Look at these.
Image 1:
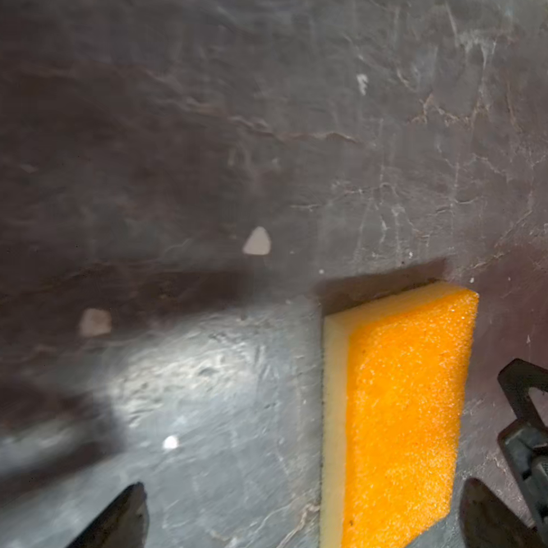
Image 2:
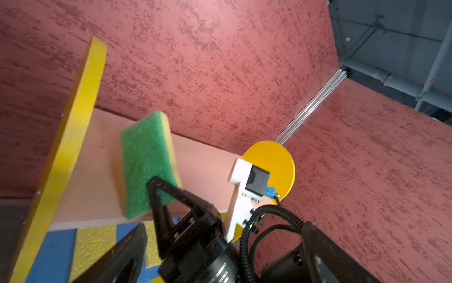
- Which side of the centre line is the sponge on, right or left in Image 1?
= right
